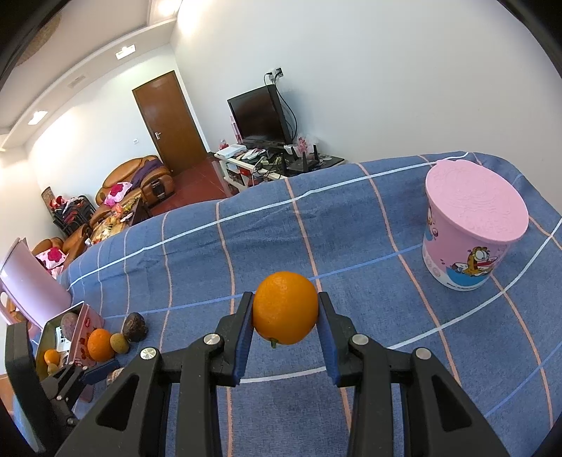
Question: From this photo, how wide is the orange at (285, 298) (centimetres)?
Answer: 3.1 centimetres

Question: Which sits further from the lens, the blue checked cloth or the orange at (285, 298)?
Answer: the blue checked cloth

